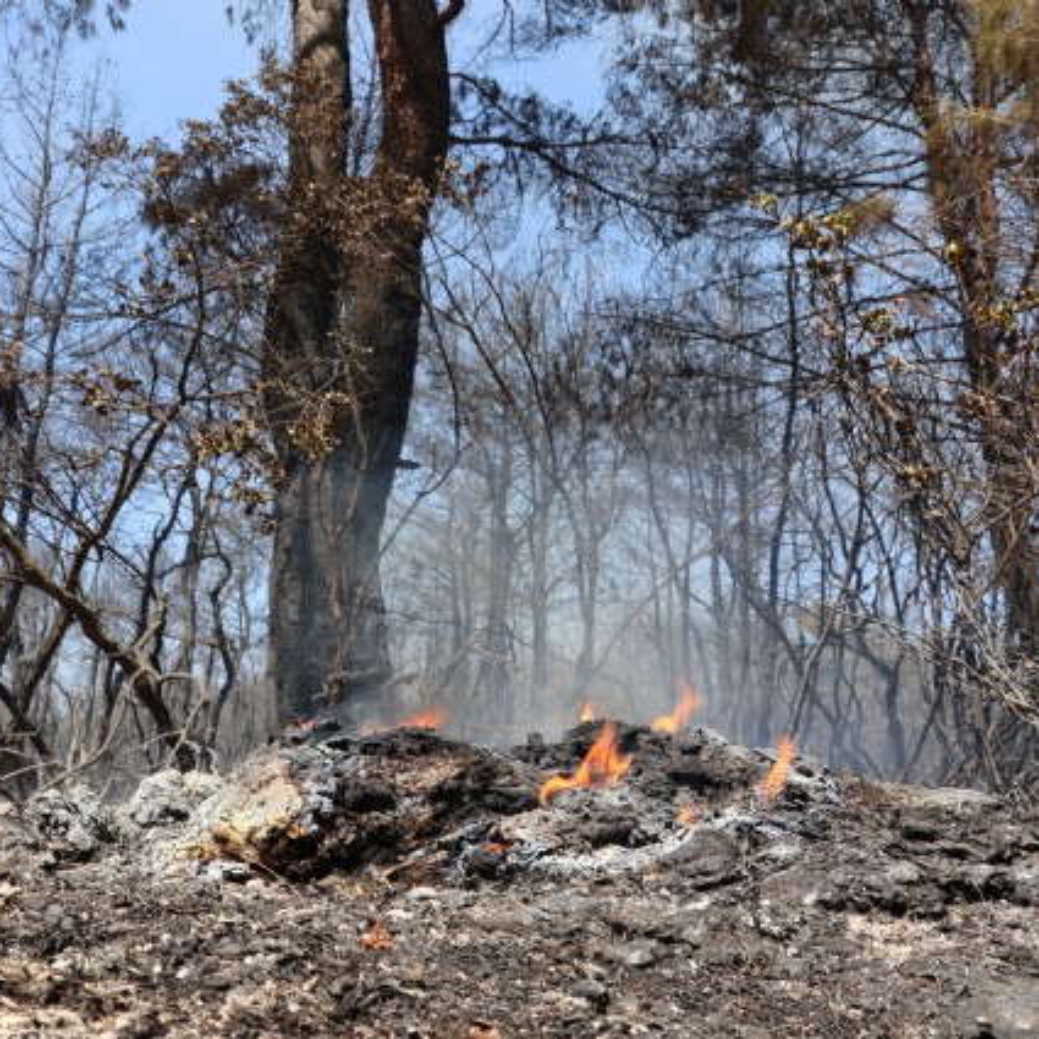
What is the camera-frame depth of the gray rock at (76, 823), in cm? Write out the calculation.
Edge pixels: (51, 787), (93, 858)
Actual size across the line of sight ~ 30.3 cm
Apparent size = sqrt((93 - 51)**2 + (858 - 787)**2) = 82 px
Focal length ~ 1330 px
Distance from the camera = focal length * actual size / apparent size = 1330 * 30.3 / 82 = 491.5 cm
